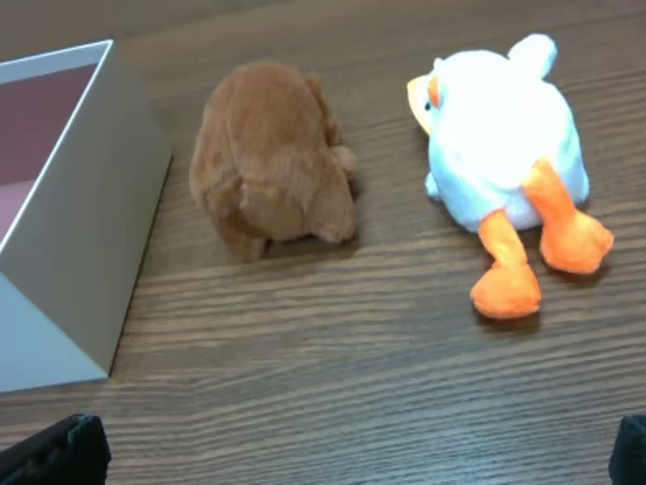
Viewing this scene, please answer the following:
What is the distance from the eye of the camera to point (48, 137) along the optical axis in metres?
0.40

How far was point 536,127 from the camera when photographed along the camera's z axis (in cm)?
24.2

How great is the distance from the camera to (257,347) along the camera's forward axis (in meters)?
0.27

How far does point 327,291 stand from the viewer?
28.5cm

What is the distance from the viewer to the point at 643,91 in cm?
34.0

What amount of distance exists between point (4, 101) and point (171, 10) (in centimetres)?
26.3

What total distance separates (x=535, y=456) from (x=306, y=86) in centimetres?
21.3

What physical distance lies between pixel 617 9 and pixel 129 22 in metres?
0.48

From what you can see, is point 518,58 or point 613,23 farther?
point 613,23

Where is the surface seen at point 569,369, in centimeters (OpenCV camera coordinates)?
(10.7, 5.5, 22.4)

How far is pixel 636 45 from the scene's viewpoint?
0.38m

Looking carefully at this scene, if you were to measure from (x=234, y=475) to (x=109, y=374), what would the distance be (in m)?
0.10

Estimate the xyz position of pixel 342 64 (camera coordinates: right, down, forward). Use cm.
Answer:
(1.7, -14.8, 44.7)

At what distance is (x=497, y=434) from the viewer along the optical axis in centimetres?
21.3

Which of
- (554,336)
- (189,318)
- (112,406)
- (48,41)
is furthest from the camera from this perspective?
(48,41)

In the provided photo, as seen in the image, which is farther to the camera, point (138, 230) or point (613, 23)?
point (613, 23)

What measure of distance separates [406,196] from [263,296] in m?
0.10

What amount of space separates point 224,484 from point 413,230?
0.531ft

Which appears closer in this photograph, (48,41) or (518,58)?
(518,58)

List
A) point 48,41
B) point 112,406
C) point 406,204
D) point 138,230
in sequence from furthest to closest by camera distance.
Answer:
point 48,41 → point 138,230 → point 406,204 → point 112,406

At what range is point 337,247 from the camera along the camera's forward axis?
305 millimetres

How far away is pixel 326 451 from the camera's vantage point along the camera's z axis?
0.740 feet

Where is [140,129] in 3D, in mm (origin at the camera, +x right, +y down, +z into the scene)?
(-123, -77, 369)
